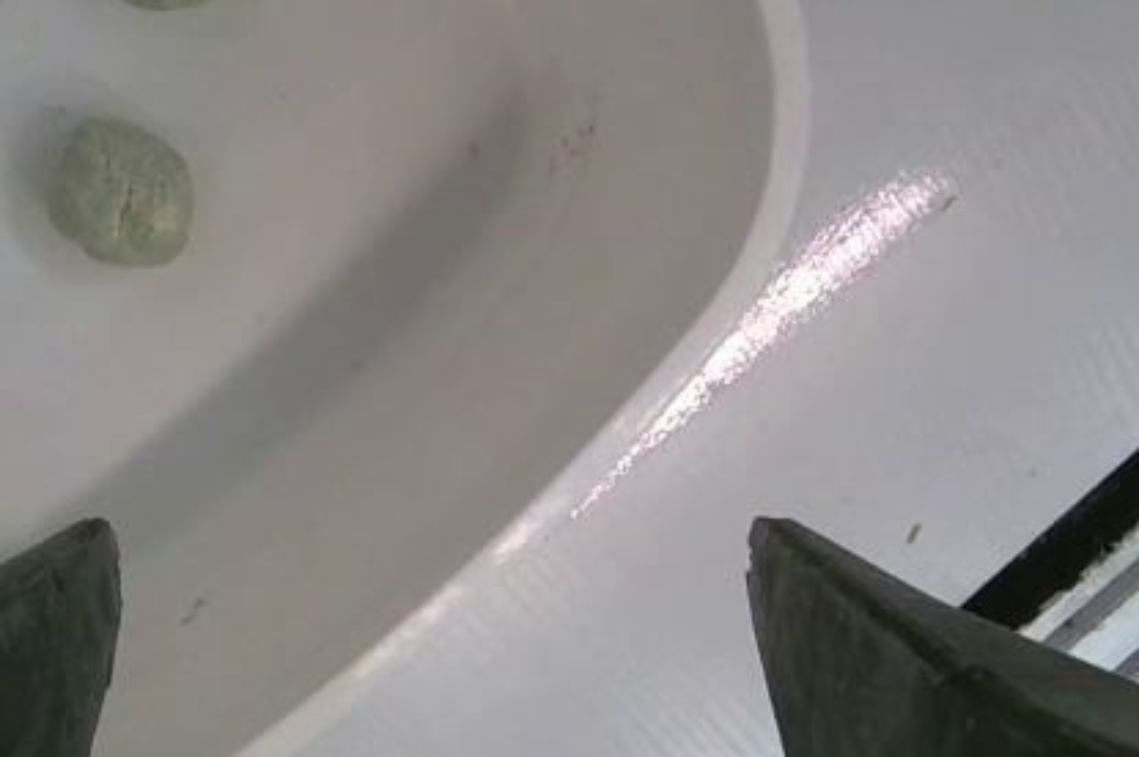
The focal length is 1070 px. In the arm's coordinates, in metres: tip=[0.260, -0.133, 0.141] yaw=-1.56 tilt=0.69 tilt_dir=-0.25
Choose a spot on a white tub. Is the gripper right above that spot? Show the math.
White tub: at (484, 111)
Going straight down, the gripper lands at: (333, 386)
Gap right in the picture ≈ 0.039 m
Gap up in the picture ≈ 0.067 m
Picture right, in the arm's axes = (cos(yaw), sin(yaw)) = (cos(-1.56), sin(-1.56)) = (0.011, -1.000)
Picture up, in the arm's axes = (-sin(yaw), cos(yaw)) = (1.000, 0.011)
Move = gap right × picture right + gap up × picture up = 0.039 × (0.011, -1.000) + 0.067 × (1.000, 0.011) = (0.067, -0.038) m
New position = tip + move = (0.260, -0.133) + (0.067, -0.038) = (0.327, -0.171) m
Distance to move = √(0.067² + (-0.038)²) = 0.077 m
Lined up (within 0.02 m)? 0.077 ≥ 0.02, so no
